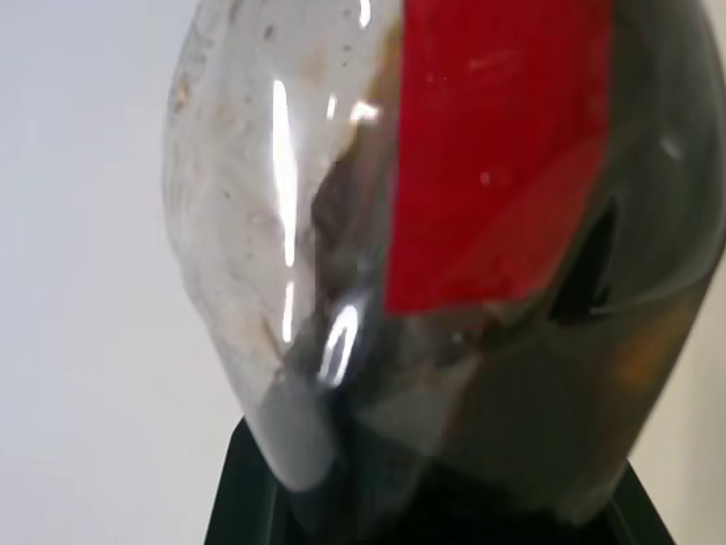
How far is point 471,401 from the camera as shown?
0.072 metres

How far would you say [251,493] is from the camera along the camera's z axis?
0.065 m

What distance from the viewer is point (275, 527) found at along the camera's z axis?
61 mm

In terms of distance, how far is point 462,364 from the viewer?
71mm

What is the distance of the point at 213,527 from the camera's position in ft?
0.197

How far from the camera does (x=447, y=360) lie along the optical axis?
0.070 meters
